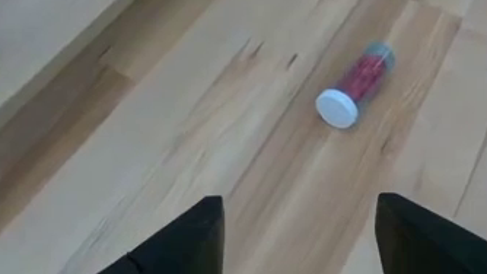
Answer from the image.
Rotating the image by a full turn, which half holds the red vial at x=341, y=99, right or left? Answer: Right.
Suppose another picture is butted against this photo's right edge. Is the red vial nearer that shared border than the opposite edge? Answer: Yes.
